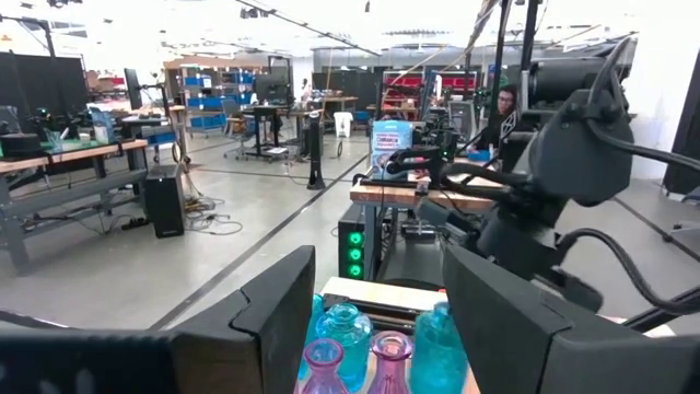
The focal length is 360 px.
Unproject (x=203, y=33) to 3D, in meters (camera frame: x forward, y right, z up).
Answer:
(5.664, -2.388, 2.685)

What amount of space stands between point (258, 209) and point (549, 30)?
16.223ft

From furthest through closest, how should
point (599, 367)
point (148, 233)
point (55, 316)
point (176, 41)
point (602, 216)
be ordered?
1. point (176, 41)
2. point (602, 216)
3. point (148, 233)
4. point (55, 316)
5. point (599, 367)

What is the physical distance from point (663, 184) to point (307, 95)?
17.379ft

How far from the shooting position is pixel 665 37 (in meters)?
4.671

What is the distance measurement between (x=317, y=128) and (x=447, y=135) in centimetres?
332.8

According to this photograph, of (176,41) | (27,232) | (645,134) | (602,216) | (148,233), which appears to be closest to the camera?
(27,232)

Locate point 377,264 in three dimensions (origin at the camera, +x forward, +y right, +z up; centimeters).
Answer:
(227.4, 16.4, -41.0)

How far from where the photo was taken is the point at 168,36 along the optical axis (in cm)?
562.9

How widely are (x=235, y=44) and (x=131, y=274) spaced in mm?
4443

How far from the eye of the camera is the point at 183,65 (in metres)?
5.744

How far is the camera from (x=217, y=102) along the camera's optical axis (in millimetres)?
6107

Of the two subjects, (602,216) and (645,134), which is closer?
(602,216)

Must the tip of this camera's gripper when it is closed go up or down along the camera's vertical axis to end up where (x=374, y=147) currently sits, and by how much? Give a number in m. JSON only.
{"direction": "up", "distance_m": 0.308}

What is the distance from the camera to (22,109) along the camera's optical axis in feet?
9.844

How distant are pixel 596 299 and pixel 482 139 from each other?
7.754 ft

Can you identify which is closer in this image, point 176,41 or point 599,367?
point 599,367

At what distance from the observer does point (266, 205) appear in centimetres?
411.3

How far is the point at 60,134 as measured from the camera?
119.77 inches

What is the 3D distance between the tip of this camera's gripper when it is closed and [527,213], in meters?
0.252

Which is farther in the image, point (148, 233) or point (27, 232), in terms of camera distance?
point (148, 233)

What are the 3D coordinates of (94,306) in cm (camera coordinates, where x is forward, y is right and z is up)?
(222.8, -163.7, -67.8)

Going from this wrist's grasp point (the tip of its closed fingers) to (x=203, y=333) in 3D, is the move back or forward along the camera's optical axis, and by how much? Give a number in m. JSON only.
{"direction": "back", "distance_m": 0.052}

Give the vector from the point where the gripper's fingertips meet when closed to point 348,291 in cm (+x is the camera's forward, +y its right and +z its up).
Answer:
(77.7, -2.0, -20.9)

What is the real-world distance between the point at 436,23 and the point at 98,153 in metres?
4.931

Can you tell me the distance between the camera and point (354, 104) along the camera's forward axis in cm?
603.9

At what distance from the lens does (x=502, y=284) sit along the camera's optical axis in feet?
0.257
